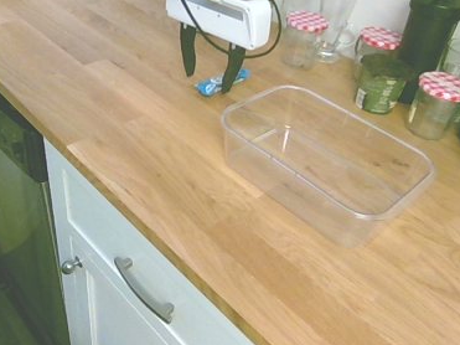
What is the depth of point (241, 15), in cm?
73.4
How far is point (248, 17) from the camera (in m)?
0.719
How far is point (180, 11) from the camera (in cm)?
81.6
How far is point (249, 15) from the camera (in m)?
0.712
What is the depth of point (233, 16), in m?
0.742
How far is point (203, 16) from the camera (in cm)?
78.3
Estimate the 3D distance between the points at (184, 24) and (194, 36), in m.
0.027
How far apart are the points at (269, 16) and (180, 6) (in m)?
0.164
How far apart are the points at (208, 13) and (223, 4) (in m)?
0.034
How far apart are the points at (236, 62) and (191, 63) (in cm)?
10.4
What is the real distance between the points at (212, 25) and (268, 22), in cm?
9.4
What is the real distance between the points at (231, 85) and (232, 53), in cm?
6.1
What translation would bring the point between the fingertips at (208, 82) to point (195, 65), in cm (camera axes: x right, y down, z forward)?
-2.4, -3.3, 1.5
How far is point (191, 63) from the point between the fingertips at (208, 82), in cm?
4.6
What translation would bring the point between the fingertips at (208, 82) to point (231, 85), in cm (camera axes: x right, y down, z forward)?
3.8, 0.9, -3.4
